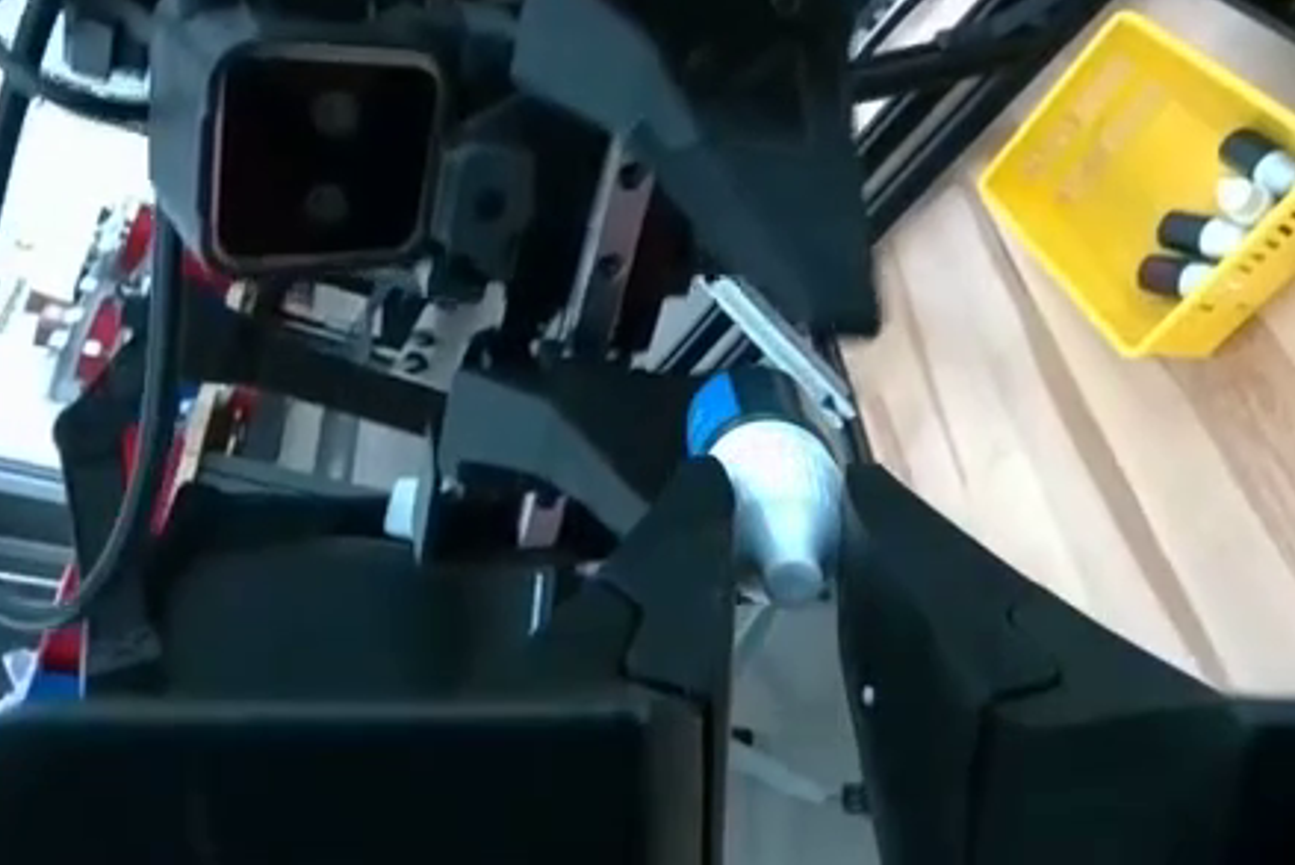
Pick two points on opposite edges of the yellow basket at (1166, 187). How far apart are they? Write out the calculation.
Physical span ≈ 15.0 cm
Edge pixels: (1057, 77), (1274, 295)
Apparent span = √((1274 - 1057)² + (295 - 77)²) = 308 px
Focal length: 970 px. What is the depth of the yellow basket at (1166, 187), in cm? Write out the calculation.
Distance = focal length × physical span / apparent span = 970 × 15.0 / 308 = 47.2 cm
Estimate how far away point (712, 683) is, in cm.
6.5
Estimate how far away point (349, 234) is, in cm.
18.8
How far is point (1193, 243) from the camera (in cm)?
44.5
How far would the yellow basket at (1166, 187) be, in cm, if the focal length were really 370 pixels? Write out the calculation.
Distance = focal length × physical span / apparent span = 370 × 15.0 / 308 = 18.0 cm
